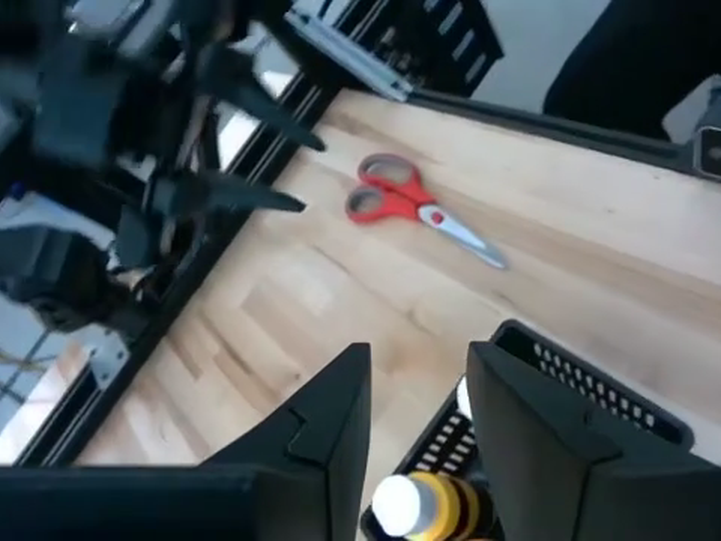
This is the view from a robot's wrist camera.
Identify whichever of the spot at pixel <457, 439> and the spot at pixel <352, 72> lies farther from the camera.
1: the spot at pixel <457, 439> 2: the spot at pixel <352, 72>
=> 2
How much is the distance from the yellow-topped bottle @ <416, 508> to the spot at pixel <170, 122>?
1: 6 inches 2: 10 inches
=> 2
The spot at pixel <625, 226> — depth?
1: 6 inches 2: 13 inches
=> 2
please estimate depth for the spot at pixel <717, 226>
1: 8 inches 2: 12 inches
=> 2
Give the depth of the yellow-topped bottle @ <416, 508> relative to the camera.
1: 36 inches 2: 73 inches 3: 18 inches 4: 9 inches
=> 4
So how far away from us is the spot at pixel <421, 26> in this picture?
1: 12 inches 2: 24 inches
=> 2
Using depth, how far is the spot at pixel <352, 72> from the spot at pixel <421, 26>?
1: 4 inches 2: 9 inches 3: 6 inches
=> 3
What distance is the spot at pixel <346, 493> from the camera at?
1: 6 inches 2: 3 inches 3: 11 inches
=> 2
